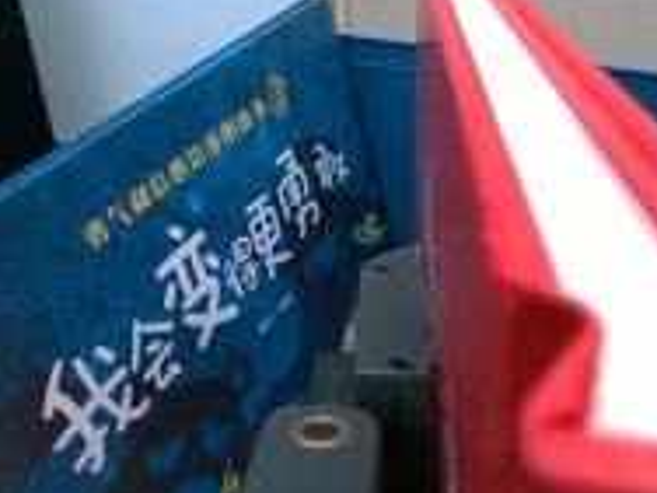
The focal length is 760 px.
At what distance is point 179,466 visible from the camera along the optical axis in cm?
24.1

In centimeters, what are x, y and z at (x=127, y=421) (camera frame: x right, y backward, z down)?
(-5.7, -22.2, 5.0)

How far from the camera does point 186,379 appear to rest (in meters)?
0.242

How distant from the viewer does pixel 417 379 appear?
0.090m

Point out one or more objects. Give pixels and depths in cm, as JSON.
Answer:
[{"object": "blue book", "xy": [134, 316], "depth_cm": 22.4}]

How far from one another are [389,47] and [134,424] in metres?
0.178

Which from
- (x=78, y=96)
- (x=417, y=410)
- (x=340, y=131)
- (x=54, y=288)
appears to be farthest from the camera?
(x=78, y=96)

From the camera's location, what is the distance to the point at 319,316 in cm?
30.8

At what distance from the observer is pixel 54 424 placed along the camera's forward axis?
20.1 cm

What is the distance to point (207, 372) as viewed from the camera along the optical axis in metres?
0.251

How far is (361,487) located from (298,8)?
9.86 inches

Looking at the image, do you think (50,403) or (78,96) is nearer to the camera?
(50,403)

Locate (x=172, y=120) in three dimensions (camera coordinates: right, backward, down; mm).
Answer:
(-46, -235, -38)

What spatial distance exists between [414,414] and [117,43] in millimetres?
1800

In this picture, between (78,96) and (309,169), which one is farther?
(78,96)

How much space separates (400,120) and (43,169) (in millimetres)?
169

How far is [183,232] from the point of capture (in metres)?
0.240

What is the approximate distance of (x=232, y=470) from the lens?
264 mm
